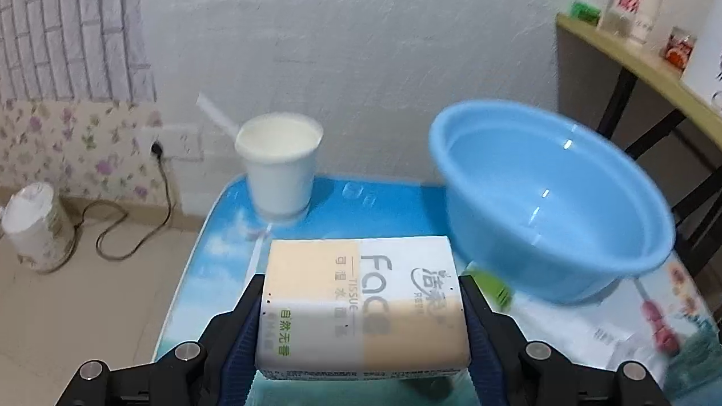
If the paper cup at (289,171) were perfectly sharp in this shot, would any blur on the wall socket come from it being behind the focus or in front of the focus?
behind the focus

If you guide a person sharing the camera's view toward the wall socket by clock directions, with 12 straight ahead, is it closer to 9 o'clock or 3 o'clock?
9 o'clock

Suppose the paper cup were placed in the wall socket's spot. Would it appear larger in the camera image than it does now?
no

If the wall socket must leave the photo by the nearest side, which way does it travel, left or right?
left

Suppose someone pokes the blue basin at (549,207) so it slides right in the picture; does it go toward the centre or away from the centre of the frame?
away from the centre

